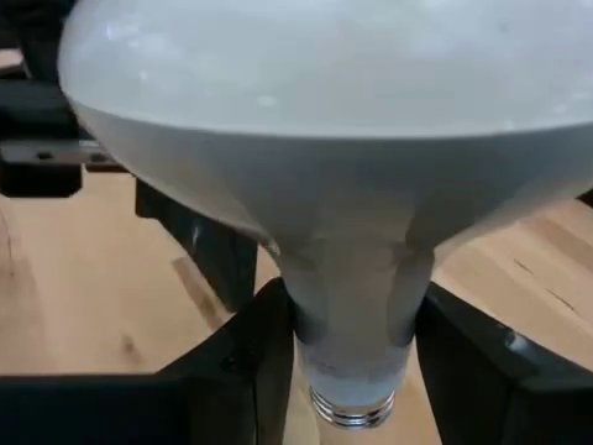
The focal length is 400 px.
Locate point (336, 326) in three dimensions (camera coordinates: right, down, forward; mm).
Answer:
(9, 23, 86)

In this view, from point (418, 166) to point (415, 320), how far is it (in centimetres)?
5.3

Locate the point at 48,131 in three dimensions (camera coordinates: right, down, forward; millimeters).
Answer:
(-99, -36, 165)

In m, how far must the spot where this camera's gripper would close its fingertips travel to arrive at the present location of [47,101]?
0.13

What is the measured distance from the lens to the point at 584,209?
1.224ft

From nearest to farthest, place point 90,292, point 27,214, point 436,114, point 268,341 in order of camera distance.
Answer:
point 436,114 → point 268,341 → point 90,292 → point 27,214

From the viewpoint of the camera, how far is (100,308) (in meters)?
0.29

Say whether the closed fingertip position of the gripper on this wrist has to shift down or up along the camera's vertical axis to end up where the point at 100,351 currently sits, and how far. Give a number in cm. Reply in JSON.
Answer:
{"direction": "down", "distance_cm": 6.5}

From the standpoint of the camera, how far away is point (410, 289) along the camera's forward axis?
80 millimetres

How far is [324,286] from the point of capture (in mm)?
79

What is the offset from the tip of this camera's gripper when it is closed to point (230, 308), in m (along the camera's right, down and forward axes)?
(-0.041, 0.014, 0.048)

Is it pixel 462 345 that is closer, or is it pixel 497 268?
pixel 462 345

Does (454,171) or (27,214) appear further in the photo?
(27,214)

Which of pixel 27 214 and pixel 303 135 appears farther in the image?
pixel 27 214

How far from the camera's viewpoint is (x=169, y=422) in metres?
0.04

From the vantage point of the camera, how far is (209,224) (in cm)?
16.4

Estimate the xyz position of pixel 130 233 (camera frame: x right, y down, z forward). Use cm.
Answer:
(-13.8, 0.9, 34.2)

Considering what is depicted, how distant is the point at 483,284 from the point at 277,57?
0.30 metres

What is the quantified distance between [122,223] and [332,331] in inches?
12.08

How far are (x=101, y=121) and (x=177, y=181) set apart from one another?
1.5 cm

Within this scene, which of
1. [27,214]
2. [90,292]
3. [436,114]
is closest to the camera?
[436,114]

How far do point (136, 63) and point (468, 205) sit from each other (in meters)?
0.05

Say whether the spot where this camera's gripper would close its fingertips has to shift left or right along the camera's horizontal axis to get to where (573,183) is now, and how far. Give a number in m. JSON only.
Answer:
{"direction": "right", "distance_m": 0.024}

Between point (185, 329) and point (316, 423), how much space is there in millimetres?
107

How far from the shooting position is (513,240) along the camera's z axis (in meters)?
0.34

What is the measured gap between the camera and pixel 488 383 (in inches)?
2.53

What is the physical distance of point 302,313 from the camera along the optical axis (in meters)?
0.09
